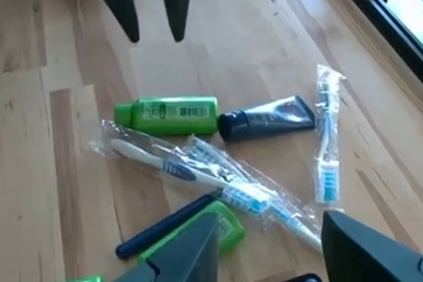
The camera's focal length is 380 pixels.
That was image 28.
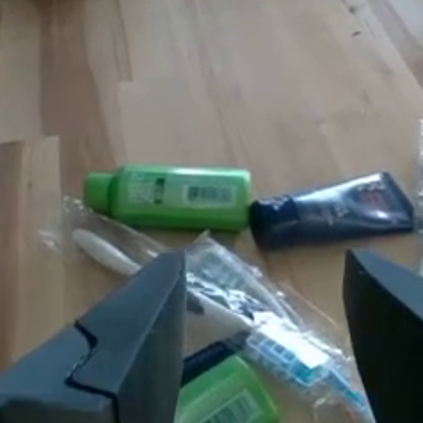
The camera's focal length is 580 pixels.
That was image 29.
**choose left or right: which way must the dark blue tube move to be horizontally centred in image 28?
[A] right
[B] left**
A

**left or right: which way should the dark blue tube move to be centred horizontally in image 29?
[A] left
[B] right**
A

